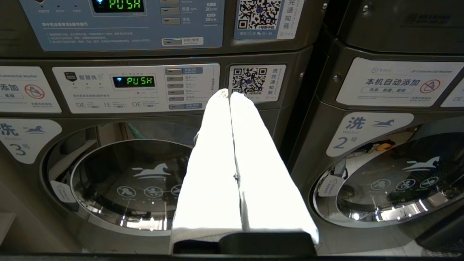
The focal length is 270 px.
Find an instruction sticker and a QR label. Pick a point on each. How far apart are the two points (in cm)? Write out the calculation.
Instruction sticker: at (383, 83), depth ≈ 50.9 cm
QR label: at (261, 0), depth ≈ 39.2 cm
Offset across the image ≈ 28.1 cm
Depth offset = 50.9 − 39.2 = 11.7 cm
Distance = √(offset across the image² + depth offset²) = √(28.1² + 11.7²) = 30.4 cm
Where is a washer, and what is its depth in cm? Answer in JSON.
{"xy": [374, 164], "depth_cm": 71.9}
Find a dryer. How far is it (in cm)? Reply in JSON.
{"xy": [99, 53], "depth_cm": 42.7}
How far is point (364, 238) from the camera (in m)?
1.050
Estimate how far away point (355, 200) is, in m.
0.848
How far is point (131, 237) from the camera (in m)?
0.956
